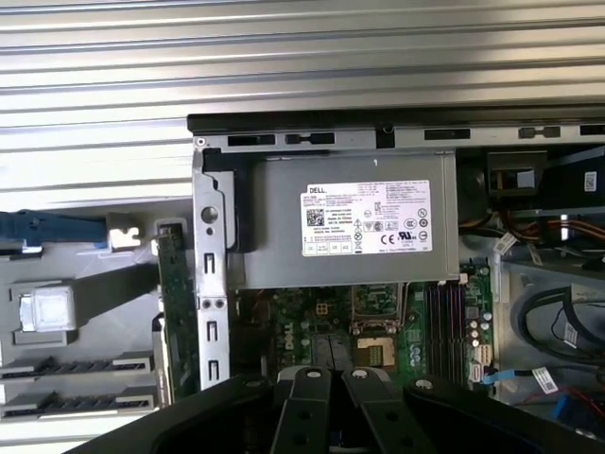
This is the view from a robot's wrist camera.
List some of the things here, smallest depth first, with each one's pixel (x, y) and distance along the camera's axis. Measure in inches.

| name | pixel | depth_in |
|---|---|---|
| blue plastic latch | [29, 228] | 9.6 |
| green circuit board | [180, 315] | 12.8 |
| blue plastic latch | [561, 404] | 13.7 |
| black cable | [489, 232] | 14.2 |
| green circuit board | [304, 318] | 14.3 |
| green circuit board | [478, 301] | 14.4 |
| green motherboard | [407, 331] | 14.5 |
| green circuit board | [411, 363] | 14.5 |
| black cable | [557, 295] | 14.5 |

